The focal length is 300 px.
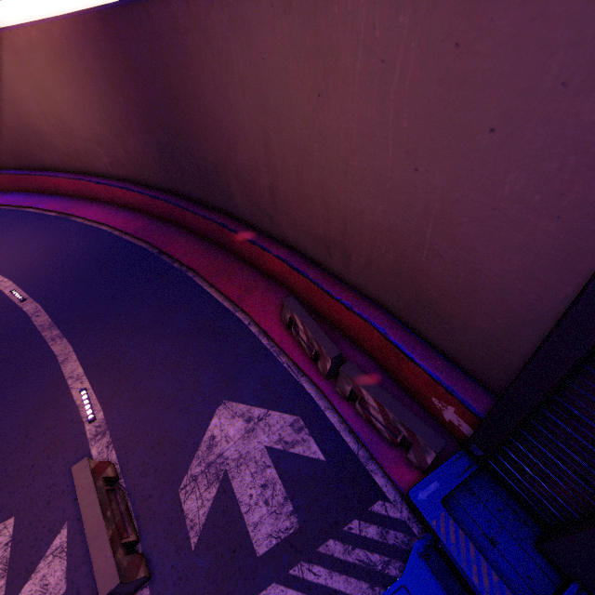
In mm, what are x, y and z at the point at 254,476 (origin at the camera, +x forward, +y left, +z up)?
(6359, 924, -3826)

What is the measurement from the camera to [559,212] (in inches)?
139

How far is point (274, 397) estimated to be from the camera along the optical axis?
25.0 ft

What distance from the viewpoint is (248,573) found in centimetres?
526

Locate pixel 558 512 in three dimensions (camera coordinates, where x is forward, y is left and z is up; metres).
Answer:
(4.71, -4.13, -3.41)

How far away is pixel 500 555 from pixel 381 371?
3.83 metres

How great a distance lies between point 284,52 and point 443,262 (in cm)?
521

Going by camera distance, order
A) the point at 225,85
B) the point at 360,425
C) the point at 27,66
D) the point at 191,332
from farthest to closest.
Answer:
the point at 27,66 → the point at 191,332 → the point at 225,85 → the point at 360,425

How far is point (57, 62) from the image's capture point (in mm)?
12727

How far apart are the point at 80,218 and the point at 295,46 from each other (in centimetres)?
1611

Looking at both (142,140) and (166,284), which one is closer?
(166,284)

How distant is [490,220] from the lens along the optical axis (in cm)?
425

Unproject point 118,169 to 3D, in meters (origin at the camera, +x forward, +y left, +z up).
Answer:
(15.58, 9.37, 6.69)

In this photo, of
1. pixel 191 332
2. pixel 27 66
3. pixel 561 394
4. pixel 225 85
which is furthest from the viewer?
pixel 27 66

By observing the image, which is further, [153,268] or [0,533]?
[153,268]

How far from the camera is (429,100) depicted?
13.9 ft

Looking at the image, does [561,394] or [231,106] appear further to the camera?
[231,106]

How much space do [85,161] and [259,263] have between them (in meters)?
13.5

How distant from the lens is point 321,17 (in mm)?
4941

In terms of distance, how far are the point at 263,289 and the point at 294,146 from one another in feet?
15.9

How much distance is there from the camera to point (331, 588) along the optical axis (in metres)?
5.02

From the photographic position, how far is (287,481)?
6234mm

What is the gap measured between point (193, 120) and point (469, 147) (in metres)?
9.07
